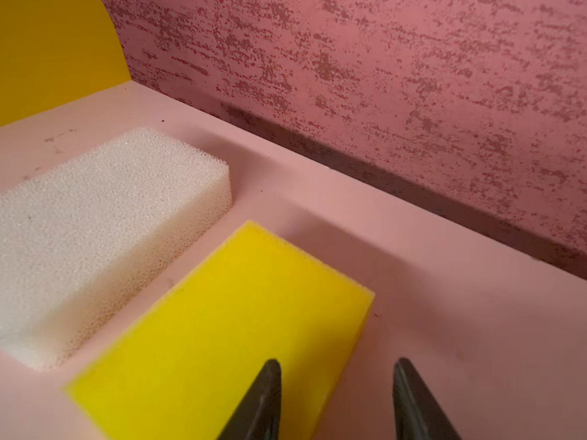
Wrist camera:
If you reflected this image in a mirror held along its bottom edge, would the reflection show the white sponge at x=37, y=263 to the left or right of the yellow sponge at x=261, y=305?
Answer: Left
Which would a vertical shutter slit moving right-to-left across the frame expose first, the yellow sponge at x=261, y=305 or the white sponge at x=37, y=263?
Answer: The yellow sponge
